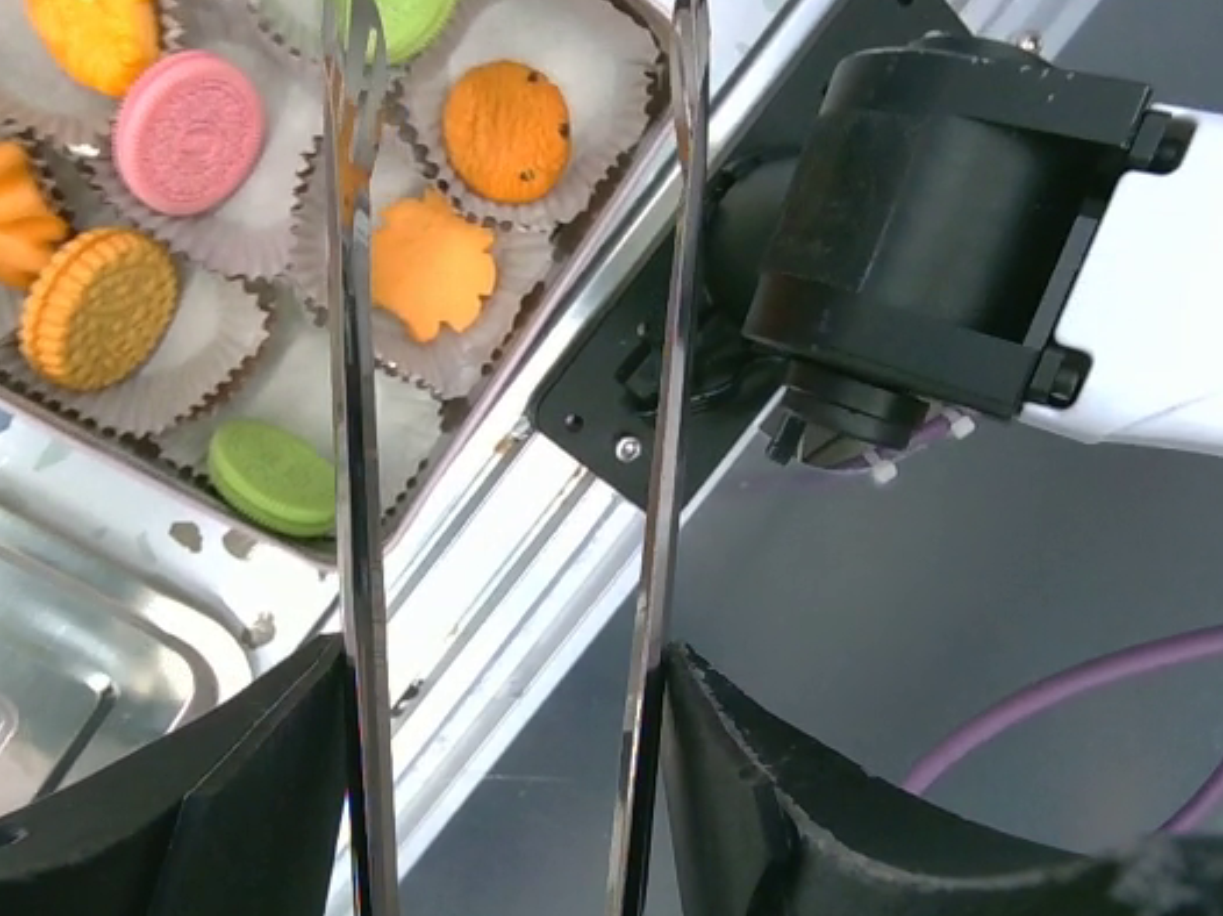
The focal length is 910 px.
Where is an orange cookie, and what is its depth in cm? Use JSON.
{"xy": [98, 315], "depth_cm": 24.0}
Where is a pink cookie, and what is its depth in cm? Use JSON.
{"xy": [191, 122], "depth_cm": 23.8}
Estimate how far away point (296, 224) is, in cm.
26.7
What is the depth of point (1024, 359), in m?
0.178
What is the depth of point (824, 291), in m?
0.197
